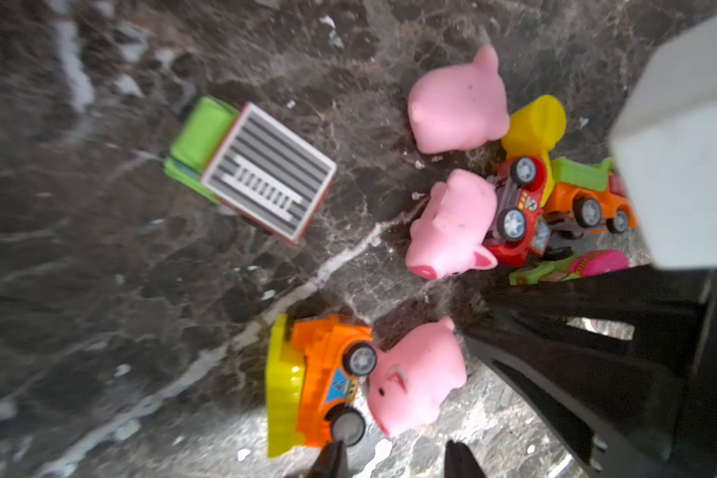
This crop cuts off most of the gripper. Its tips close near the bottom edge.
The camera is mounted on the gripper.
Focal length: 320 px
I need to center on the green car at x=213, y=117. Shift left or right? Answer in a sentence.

To center on the green car at x=213, y=117, the arm must translate left.

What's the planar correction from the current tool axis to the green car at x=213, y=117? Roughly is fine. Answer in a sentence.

The sideways and vertical offset from the gripper's axis to the green car at x=213, y=117 is 53 mm to the left and 85 mm up.

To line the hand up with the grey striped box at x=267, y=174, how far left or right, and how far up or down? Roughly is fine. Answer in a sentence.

To aim the arm at the grey striped box, jog it 37 mm to the left and 71 mm up.

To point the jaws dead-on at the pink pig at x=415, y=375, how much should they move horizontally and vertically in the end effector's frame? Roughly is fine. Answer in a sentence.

The lateral and vertical move bringing the gripper in line with the pink pig at x=415, y=375 is 7 mm to the right and 0 mm up.

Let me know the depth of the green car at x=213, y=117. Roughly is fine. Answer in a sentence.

Seen from the camera, the green car at x=213, y=117 lies at a depth of 93 mm.

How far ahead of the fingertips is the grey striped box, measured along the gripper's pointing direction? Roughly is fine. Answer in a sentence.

Only counting the approach direction, the grey striped box is forward of the fingertip plane by 32 mm.

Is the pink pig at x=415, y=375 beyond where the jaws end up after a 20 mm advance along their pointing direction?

yes

